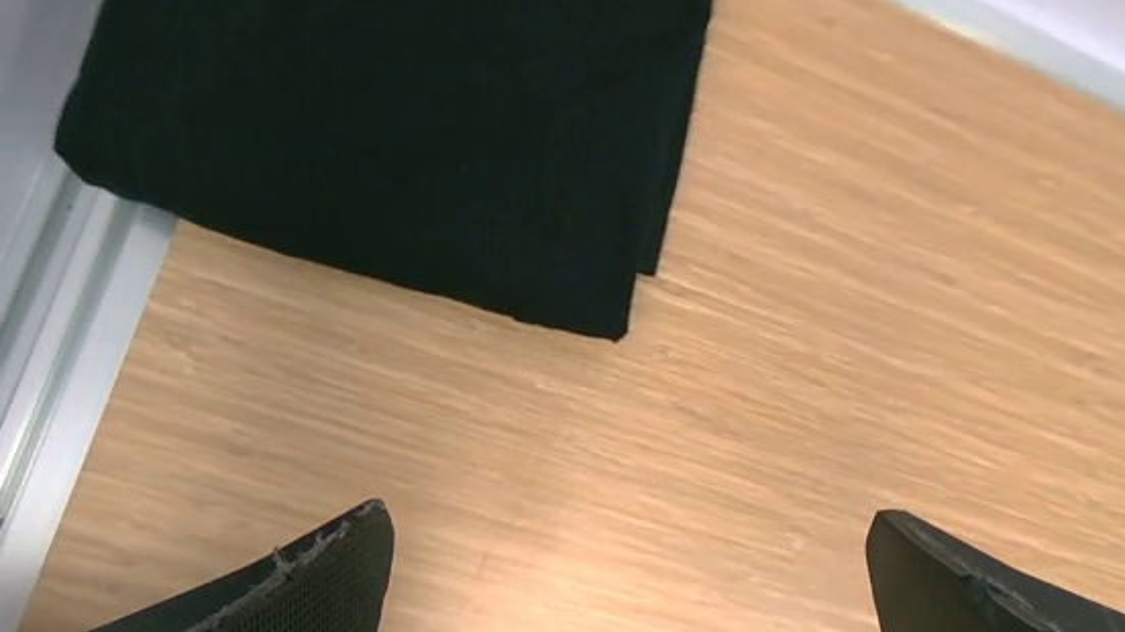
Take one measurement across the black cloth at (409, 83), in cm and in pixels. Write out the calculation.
Actual span ≈ 26.6 cm
Edge pixels: (101, 17), (683, 142)
Apparent span = √((683 - 101)² + (142 - 17)²) = 595 px
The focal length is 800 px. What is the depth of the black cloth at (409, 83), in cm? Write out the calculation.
Distance from the camera = focal length × actual span / apparent span = 800 × 26.6 / 595 = 35.8 cm
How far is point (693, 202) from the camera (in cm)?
42.6
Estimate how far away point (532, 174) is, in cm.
38.7
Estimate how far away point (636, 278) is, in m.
0.388
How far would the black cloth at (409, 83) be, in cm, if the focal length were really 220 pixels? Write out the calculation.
Distance from the camera = focal length × actual span / apparent span = 220 × 26.6 / 595 = 9.8 cm
